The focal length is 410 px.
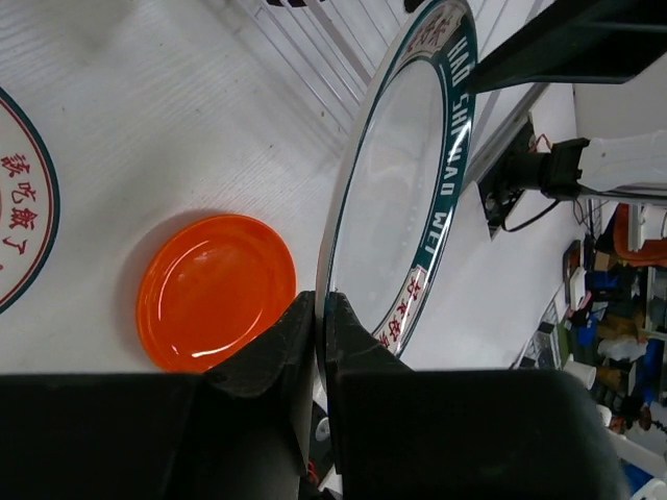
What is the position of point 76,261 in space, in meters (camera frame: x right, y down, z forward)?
(-0.182, 0.004, 0.283)

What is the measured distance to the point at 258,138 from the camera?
1.195 ft

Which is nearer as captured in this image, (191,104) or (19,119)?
(19,119)

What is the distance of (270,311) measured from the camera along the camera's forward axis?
1.304 ft

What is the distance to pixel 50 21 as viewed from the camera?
0.820ft

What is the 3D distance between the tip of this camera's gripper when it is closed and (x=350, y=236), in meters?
0.055

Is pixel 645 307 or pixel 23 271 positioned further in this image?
pixel 645 307

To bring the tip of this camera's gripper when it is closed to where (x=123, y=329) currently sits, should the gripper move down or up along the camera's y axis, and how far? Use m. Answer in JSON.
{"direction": "down", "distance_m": 0.041}

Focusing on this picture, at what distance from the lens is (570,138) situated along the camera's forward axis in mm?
866

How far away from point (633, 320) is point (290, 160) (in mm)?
4123

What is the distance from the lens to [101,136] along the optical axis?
280 mm

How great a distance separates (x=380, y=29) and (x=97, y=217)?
0.345m

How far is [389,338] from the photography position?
23.5cm

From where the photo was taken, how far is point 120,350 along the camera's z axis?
315 millimetres

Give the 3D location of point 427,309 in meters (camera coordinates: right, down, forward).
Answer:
(0.136, 0.080, 0.607)

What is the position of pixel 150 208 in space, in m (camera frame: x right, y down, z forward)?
(-0.143, -0.036, 0.312)

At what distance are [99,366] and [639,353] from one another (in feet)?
13.814

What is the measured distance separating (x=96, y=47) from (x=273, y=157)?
0.517 ft

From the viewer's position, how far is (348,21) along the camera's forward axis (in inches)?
16.12

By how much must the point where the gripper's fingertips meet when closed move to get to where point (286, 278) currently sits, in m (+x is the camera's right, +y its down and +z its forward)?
(-0.043, 0.006, 0.248)

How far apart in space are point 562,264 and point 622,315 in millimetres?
3285

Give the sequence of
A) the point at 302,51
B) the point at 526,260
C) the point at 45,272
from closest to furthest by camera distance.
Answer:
the point at 45,272
the point at 302,51
the point at 526,260

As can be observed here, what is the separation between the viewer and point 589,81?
15.8 centimetres

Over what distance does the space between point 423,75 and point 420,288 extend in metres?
0.125

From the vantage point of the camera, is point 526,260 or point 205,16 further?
point 526,260

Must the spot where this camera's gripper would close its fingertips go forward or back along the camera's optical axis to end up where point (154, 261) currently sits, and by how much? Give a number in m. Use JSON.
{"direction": "forward", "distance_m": 0.162}

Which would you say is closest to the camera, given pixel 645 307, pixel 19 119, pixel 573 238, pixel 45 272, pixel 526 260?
pixel 19 119
